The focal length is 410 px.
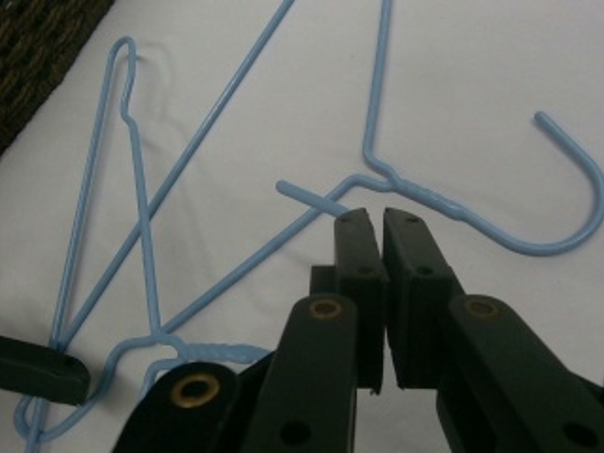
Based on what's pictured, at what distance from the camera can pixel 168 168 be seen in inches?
9.54

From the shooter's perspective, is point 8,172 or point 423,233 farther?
point 8,172

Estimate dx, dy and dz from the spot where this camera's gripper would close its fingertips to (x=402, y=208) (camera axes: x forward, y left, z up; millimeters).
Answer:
(70, -27, 14)

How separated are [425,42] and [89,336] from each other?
23.3cm

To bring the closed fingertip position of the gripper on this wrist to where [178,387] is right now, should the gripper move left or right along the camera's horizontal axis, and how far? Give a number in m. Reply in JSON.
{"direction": "left", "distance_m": 0.035}

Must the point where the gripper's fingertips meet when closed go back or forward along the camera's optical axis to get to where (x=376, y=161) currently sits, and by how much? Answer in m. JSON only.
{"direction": "forward", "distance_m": 0.077}

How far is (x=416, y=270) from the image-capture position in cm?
7.6

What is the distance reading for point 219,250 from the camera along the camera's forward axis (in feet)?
0.69

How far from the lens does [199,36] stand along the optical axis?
26.8cm

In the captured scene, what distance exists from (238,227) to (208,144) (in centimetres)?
5.7

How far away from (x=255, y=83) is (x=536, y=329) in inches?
7.44

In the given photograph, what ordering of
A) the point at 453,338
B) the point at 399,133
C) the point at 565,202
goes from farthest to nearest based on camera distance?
1. the point at 399,133
2. the point at 565,202
3. the point at 453,338

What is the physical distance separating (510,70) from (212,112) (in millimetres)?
158

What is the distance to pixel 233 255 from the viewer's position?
0.681 ft

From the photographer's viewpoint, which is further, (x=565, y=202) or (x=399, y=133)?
(x=399, y=133)

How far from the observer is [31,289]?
25.5cm

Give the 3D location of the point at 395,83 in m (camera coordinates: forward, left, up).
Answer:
(0.202, -0.047, 0.071)

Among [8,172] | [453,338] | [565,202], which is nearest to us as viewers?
[453,338]

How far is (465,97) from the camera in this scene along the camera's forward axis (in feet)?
0.61

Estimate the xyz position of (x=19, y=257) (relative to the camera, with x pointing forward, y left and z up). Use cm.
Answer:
(26.7, 17.3, -1.9)

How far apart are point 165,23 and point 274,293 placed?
0.21m

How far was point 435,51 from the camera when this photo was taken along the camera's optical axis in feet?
0.65

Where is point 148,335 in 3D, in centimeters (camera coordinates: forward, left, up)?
(21.3, 7.6, -5.4)

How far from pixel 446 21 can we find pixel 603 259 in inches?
5.34

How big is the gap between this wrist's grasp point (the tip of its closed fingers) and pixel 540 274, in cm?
8.4

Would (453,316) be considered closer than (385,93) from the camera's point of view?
Yes

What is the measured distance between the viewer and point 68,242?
25.5cm
